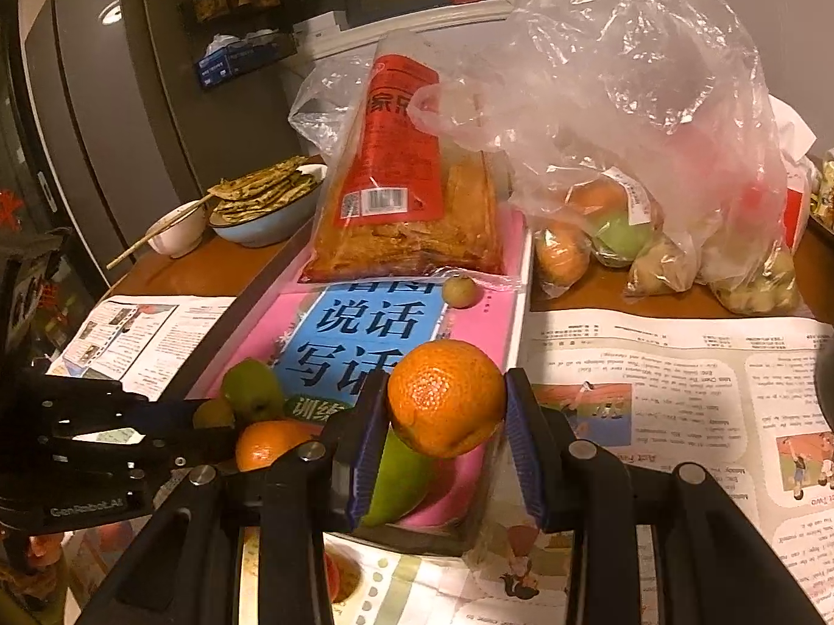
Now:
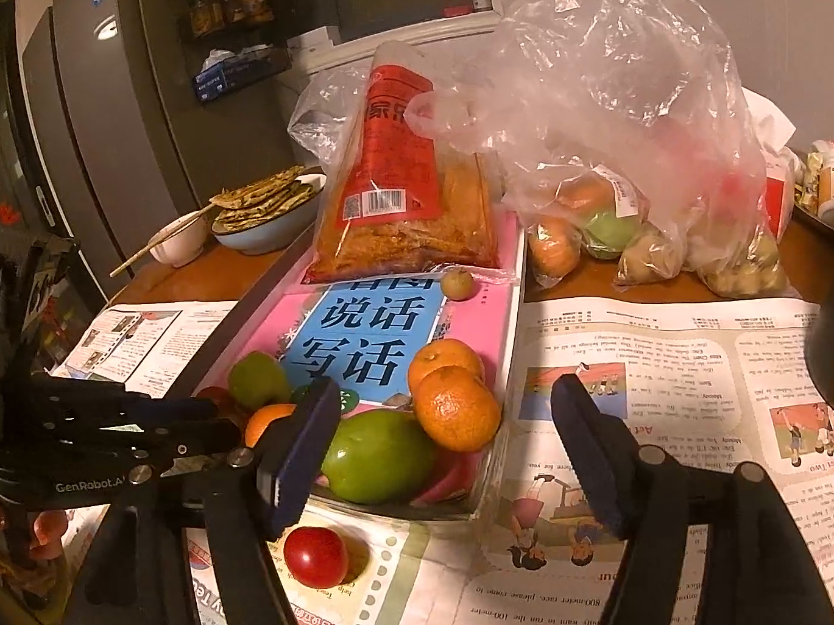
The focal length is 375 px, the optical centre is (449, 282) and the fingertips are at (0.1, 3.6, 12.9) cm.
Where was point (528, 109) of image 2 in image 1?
[539, 107]
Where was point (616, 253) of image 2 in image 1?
[627, 262]
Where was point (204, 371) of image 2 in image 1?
[198, 374]
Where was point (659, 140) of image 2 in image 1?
[679, 147]
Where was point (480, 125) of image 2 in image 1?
[487, 122]
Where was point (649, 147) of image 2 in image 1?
[668, 154]
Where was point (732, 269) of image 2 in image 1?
[747, 286]
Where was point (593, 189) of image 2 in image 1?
[606, 194]
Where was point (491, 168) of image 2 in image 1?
[498, 167]
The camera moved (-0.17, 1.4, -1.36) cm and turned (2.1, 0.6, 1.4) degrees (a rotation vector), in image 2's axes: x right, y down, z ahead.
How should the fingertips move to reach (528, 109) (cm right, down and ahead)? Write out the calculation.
In image 1: (539, 107)
Lens distortion: noticeable, but triangulation still works here
With the camera's turn undone = (539, 107) rotated by (-2.1, -0.6, -1.4) degrees = (529, 122)
Shift in y = 122 - 109 = 13 px
Pixels from centre = 122 - 282 = -160 px
Depth = (focal length × move down - pixels from centre × move ahead) / shift = (375 × 1.4 - (-160) × (-1.36)) / 13 = (525 - 217.6) / 13 = 307.4 / 13 = 23.6 cm
Right of the camera ≈ 5.5 cm
Down from the camera ≈ -12.0 cm
Offset = (right, down, depth) - fingertips = (5.5, -12.0, 23.6) - (0.1, 3.6, 12.9) = (5.4, -15.6, 10.7) cm
Between the fingers? no
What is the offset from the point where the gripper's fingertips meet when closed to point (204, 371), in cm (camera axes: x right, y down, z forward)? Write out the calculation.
In image 1: (198, 374)
Lens distortion: too large to triangulate
Depth by eye ≈ 23.4 cm
Right of the camera ≈ -18.5 cm
Down from the camera ≈ 6.8 cm
Offset = (right, down, depth) - fingertips = (-18.5, 6.8, 23.4) - (0.1, 3.6, 12.9) = (-18.6, 3.2, 10.5) cm
Between the fingers? no
